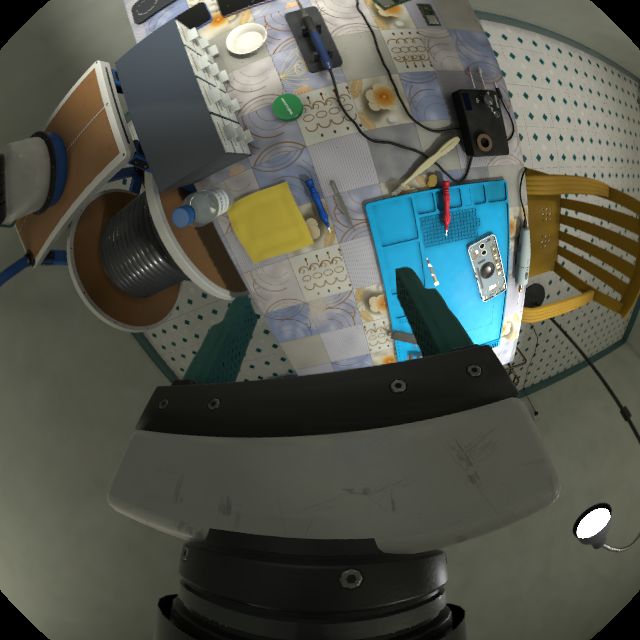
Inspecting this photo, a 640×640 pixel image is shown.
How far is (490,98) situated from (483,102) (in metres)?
0.02

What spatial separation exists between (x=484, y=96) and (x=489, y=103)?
0.59 inches

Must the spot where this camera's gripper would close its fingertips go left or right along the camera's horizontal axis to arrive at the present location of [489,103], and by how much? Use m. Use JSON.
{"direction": "right", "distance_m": 0.286}

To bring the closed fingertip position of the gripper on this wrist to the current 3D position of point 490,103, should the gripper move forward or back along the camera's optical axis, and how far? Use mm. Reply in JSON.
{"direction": "forward", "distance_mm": 91}

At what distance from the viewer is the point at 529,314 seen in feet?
2.16

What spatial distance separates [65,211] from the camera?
0.965 ft

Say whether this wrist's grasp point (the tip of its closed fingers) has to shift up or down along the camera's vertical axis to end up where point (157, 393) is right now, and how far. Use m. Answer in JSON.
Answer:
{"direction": "down", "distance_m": 0.041}

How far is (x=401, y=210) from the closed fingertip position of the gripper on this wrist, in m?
0.36

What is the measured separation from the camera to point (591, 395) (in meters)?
1.37

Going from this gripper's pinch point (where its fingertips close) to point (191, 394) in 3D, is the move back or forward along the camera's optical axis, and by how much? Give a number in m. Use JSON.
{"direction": "back", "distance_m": 0.082}

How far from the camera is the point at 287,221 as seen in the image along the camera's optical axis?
0.44 metres

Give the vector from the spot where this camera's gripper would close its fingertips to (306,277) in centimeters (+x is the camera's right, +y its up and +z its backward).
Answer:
(-2.9, 7.2, -35.8)

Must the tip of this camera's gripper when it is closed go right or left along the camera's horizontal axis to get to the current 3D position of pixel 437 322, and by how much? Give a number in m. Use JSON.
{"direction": "right", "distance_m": 0.045}

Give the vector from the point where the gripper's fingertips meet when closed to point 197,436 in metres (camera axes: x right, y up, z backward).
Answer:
(-0.034, -0.046, 0.096)

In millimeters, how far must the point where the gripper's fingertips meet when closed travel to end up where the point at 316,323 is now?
425

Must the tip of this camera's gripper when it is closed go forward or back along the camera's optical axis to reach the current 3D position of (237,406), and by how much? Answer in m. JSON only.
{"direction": "back", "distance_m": 0.089}

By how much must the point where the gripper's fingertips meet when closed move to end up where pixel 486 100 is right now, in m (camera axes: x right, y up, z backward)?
(0.279, 0.355, -0.090)

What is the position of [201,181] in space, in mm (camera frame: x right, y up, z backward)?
(-225, 263, -393)

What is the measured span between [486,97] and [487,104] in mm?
14

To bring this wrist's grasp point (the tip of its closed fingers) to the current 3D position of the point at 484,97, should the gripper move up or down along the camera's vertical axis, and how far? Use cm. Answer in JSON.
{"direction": "up", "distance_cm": 35.9}
